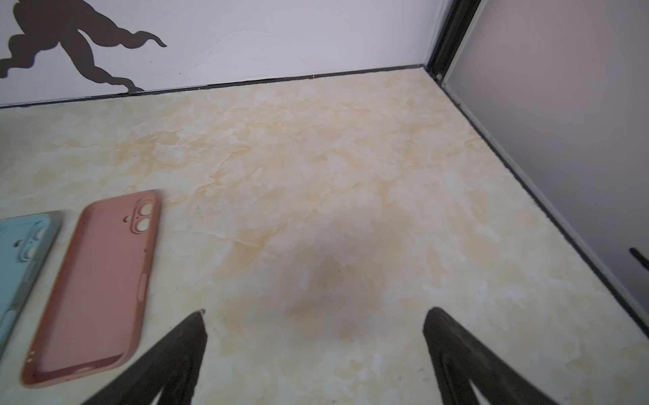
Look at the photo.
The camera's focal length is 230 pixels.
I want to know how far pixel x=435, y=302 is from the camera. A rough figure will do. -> Roughly 202 millimetres.
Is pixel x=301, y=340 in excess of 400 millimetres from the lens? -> No.
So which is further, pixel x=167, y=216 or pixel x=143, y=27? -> Pixel x=143, y=27.
